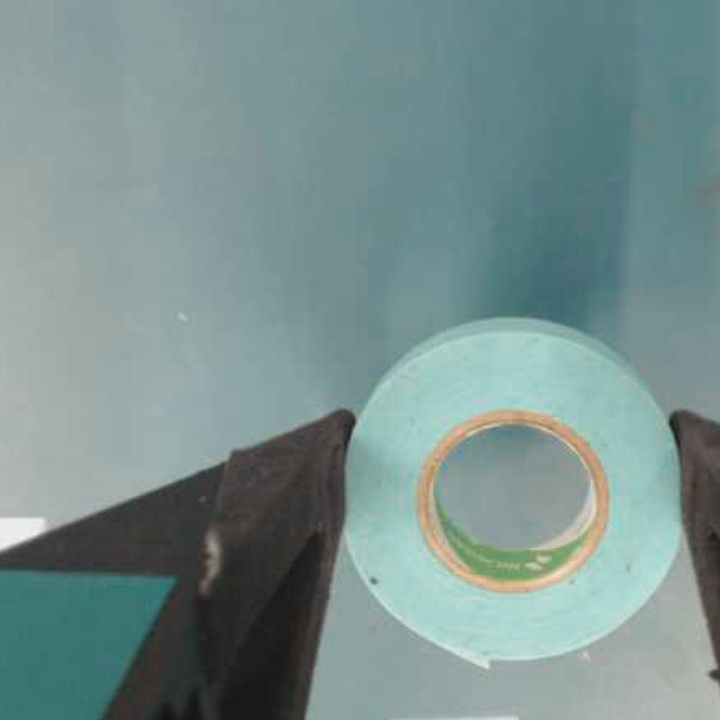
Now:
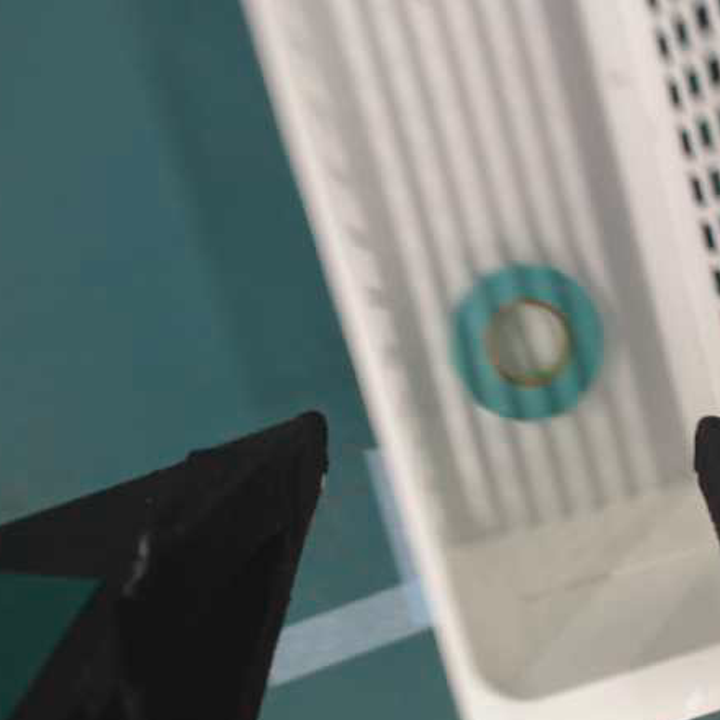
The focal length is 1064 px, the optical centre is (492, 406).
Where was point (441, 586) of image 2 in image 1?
out of view
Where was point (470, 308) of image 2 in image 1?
out of view
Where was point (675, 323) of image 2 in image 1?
out of view
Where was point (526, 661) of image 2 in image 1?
out of view
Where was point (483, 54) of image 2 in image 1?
out of view
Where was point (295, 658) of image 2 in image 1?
out of view
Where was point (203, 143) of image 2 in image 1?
out of view
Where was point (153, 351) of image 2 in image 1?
out of view
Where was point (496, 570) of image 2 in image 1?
out of view
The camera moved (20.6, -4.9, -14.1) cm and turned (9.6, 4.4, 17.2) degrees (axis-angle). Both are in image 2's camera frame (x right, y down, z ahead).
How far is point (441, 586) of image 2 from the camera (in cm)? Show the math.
Match in image 1: out of view, so can't triangulate
Estimated depth ≈ 24.9 cm
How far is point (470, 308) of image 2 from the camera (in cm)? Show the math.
Match in image 1: out of view, so can't triangulate
Estimated depth ≈ 36.6 cm
